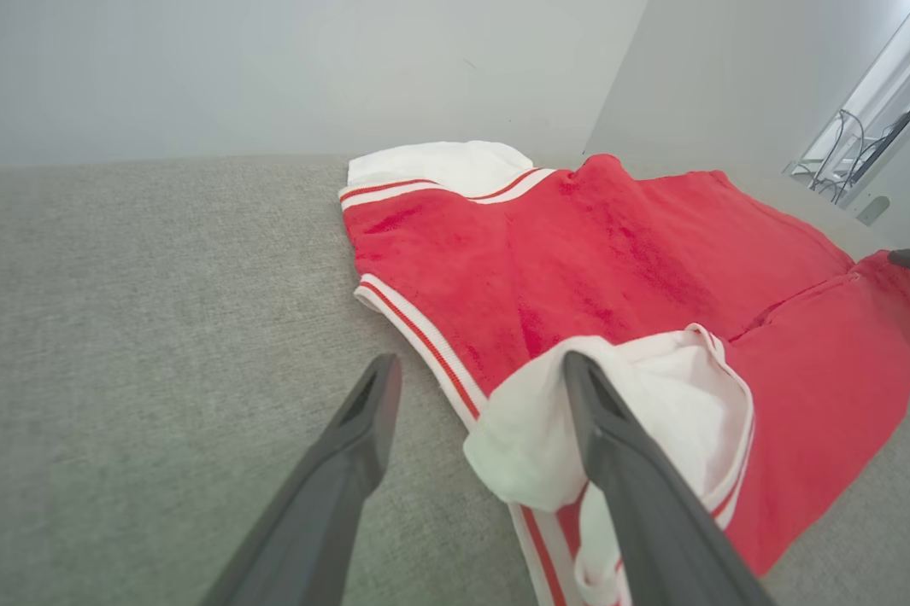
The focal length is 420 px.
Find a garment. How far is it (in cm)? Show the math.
Position in the image: (548, 259)
Opposite edges: (348, 177), (881, 444)
Size in pixels = √((881 − 348)² + (444 − 177)²) = 596 px
True size ≈ 33.3 cm
Depth = focal length × true size / size in pixels = 420 × 33.3 / 596 = 23.5 cm
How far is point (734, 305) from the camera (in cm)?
25.2
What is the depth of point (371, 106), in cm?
47.2
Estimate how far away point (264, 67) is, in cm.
39.2
